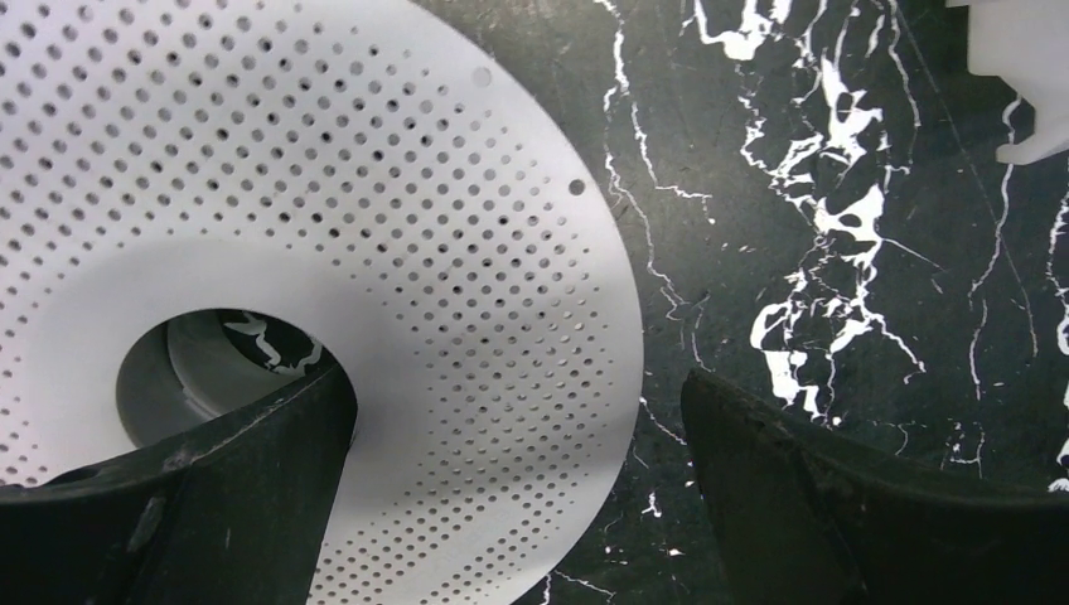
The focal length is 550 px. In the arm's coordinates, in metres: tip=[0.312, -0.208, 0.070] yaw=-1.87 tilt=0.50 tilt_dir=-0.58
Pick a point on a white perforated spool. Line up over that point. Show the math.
White perforated spool: at (280, 158)
Going straight down, the gripper lands at: (516, 372)
Offset right in the image ≈ -0.049 m
Offset up in the image ≈ 0.059 m
Image right, in the arm's axes = (cos(yaw), sin(yaw)) = (cos(-1.87), sin(-1.87)) = (-0.295, -0.956)
Image up, in the arm's axes = (-sin(yaw), cos(yaw)) = (0.956, -0.295)
Move = offset right * image right + offset up * image up = -0.049 * (-0.295, -0.956) + 0.059 * (0.956, -0.295) = (0.071, 0.029) m
Target = tip + move = (0.312, -0.208) + (0.071, 0.029) = (0.383, -0.179) m
Length of the move = sqrt(0.071^2 + 0.029^2) = 0.077 m
Lined up before the move (within 0.02 m)? 0.077 >= 0.02, so no
